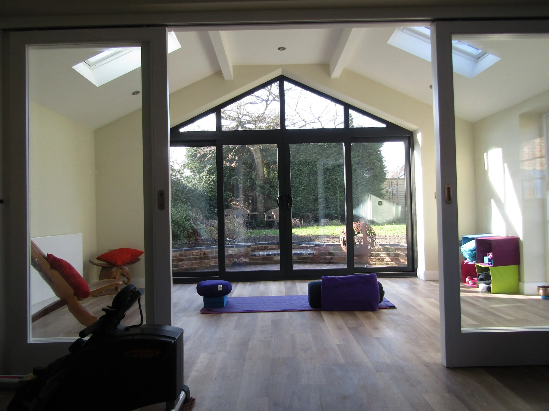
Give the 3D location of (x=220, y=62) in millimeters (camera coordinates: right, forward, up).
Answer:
(-653, 4160, 1720)

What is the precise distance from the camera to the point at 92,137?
208 cm

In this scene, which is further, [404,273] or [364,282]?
[404,273]

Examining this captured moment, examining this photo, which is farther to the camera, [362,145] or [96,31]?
[362,145]

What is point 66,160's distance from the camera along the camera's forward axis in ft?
6.85

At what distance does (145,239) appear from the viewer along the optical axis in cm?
201

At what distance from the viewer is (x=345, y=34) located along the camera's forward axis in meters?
3.74

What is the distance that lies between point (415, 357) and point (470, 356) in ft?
1.04

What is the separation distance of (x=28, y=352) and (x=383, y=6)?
2.89m

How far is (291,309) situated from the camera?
11.2 ft

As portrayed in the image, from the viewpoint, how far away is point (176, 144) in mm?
4891

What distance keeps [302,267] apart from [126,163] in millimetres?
3354

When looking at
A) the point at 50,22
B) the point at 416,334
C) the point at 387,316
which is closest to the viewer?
the point at 50,22

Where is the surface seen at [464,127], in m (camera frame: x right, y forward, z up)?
(1.16, 2.12, 0.48)

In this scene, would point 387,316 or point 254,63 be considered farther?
point 254,63

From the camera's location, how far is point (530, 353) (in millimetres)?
2047

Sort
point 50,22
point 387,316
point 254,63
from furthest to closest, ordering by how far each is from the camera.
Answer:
point 254,63 → point 387,316 → point 50,22

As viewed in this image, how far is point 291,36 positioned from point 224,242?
2783mm

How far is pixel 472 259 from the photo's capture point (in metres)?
2.16

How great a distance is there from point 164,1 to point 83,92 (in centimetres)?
74

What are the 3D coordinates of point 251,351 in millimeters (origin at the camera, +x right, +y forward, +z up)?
(-160, 2396, -1010)

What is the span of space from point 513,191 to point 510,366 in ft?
3.45

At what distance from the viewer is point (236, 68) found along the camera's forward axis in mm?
4734
